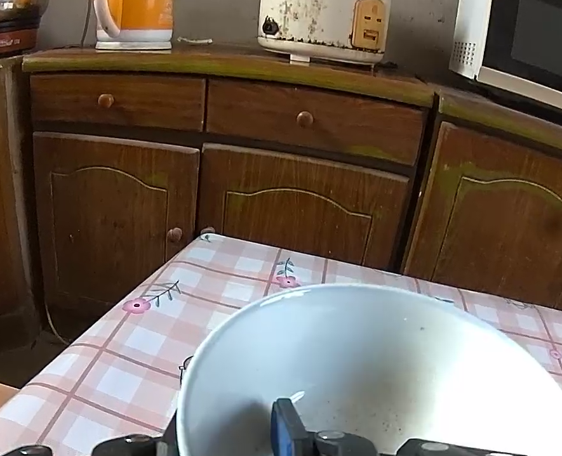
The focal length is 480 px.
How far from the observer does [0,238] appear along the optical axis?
33.85 inches

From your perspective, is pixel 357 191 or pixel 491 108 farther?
pixel 357 191

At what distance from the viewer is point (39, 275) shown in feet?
3.196

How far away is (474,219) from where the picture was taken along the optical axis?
2.477ft

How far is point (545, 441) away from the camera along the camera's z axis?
0.125 m

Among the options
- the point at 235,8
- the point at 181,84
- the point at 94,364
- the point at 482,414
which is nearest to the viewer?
the point at 482,414

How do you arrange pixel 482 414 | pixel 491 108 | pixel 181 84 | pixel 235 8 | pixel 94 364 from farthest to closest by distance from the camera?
pixel 235 8
pixel 181 84
pixel 491 108
pixel 94 364
pixel 482 414

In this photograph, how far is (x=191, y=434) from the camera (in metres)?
0.108

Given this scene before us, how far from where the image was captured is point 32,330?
0.983 metres

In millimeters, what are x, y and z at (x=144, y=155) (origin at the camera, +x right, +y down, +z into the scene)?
(-237, -134, 809)

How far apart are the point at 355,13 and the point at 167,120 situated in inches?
15.44

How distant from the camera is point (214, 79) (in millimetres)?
747

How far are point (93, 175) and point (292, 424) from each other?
81.7cm

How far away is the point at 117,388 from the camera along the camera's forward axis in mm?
373

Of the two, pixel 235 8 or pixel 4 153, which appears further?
pixel 235 8

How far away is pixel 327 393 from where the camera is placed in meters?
0.165

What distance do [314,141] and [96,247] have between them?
18.80 inches

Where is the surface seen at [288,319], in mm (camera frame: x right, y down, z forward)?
(3, 31, 161)

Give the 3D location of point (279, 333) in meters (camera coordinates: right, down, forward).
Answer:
(0.000, 0.036, 0.159)

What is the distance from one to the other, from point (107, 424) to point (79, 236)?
0.638 metres

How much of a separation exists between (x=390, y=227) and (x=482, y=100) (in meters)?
0.280

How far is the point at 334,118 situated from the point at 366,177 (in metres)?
0.108
